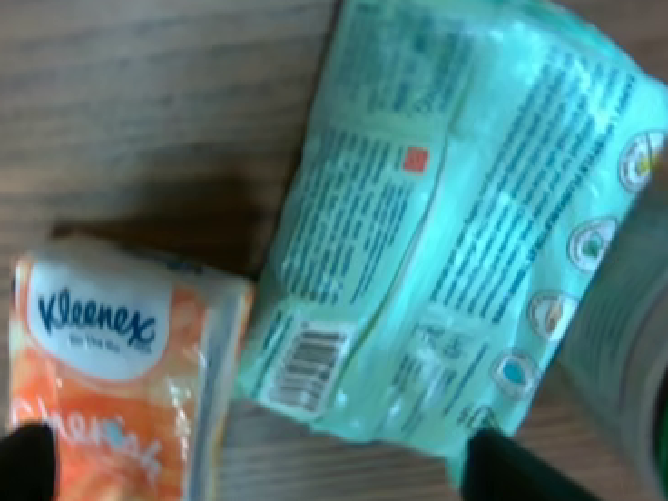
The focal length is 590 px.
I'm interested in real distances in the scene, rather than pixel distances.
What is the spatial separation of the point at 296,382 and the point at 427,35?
85mm

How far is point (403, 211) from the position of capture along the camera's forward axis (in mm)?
133

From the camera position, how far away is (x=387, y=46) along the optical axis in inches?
4.79

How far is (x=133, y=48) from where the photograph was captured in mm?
135

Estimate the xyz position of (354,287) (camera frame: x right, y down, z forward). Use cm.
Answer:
(0.5, 0.9, 13.9)

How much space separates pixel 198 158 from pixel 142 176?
15 mm

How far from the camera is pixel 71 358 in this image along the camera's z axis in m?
0.111

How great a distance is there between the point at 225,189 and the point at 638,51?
10.7cm

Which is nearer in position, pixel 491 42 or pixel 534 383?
pixel 491 42

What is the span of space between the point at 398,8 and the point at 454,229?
4.9cm

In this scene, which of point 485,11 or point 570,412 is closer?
point 485,11

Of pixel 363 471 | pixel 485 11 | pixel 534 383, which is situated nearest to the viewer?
pixel 485 11

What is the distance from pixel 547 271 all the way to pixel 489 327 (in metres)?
0.019

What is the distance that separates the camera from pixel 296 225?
136 mm

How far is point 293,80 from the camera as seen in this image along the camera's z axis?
143mm

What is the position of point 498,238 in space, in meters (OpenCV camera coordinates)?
(0.036, -0.003, 0.135)

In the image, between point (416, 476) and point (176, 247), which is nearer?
point (176, 247)

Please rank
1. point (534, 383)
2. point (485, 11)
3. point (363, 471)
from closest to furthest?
point (485, 11)
point (534, 383)
point (363, 471)

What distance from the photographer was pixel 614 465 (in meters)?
0.192

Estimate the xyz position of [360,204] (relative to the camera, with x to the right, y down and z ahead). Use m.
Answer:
(0.006, -0.010, 0.132)

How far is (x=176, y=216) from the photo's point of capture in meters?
0.149

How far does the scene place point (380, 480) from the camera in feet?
0.600

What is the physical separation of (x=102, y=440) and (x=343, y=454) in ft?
0.278
